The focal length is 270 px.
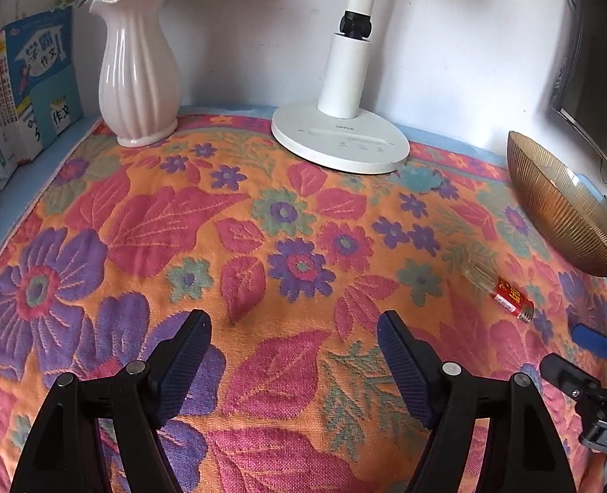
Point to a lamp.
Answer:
(338,138)

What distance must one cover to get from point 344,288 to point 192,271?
89 millimetres

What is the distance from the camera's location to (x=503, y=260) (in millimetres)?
197

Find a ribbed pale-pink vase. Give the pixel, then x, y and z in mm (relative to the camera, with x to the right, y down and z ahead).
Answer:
(137,64), at (-149, -165, 167)

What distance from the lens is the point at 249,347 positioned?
124 mm

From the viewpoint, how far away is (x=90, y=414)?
0.164 feet

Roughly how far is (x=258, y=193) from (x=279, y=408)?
0.149 m

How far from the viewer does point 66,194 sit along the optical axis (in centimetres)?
16.5

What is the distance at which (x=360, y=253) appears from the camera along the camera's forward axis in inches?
6.93

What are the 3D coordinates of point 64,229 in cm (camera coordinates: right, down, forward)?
(-17.7, -1.2, 14.1)

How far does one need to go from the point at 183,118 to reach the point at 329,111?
17.5 cm

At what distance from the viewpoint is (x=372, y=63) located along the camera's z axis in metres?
0.313

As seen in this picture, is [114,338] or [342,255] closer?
[114,338]

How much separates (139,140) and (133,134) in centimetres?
1.1

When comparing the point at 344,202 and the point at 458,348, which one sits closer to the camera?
the point at 458,348

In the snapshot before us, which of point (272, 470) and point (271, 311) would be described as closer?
point (272, 470)

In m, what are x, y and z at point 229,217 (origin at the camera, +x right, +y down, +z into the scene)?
(-0.051, -0.020, 0.178)

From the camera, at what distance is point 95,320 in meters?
0.110

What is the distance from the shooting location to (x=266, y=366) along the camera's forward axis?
0.391ft

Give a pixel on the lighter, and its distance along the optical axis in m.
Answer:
(506,294), 0.158 m
